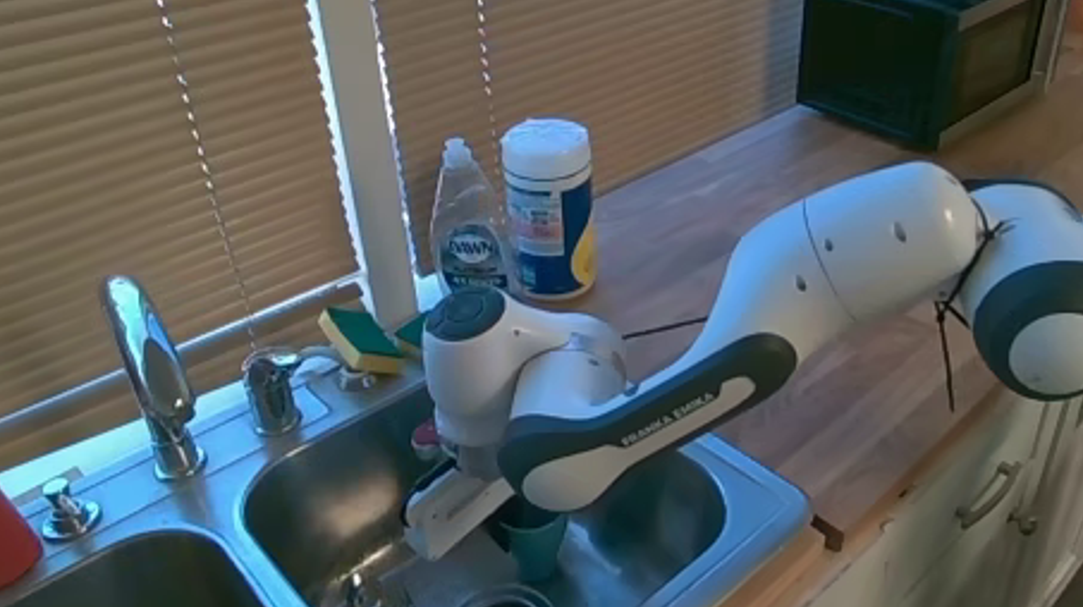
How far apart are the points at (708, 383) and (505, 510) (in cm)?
37.7
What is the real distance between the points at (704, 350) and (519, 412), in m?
0.166
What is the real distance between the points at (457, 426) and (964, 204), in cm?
47.2
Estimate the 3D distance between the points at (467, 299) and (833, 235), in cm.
31.7
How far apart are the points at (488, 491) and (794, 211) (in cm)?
42.8
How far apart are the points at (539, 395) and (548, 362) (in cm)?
3.7
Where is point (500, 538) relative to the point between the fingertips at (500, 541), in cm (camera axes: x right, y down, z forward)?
0.3, -1.0, -2.4
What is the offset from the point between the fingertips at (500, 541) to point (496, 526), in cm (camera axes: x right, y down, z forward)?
0.1, -2.8, -4.2
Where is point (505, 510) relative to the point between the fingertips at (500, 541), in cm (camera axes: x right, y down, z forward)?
1.1, -4.6, -4.3
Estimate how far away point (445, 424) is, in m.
0.872
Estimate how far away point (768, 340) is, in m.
0.721
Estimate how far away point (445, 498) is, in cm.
89.5
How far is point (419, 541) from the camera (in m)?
0.901
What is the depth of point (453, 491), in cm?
89.9
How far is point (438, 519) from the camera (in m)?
0.902
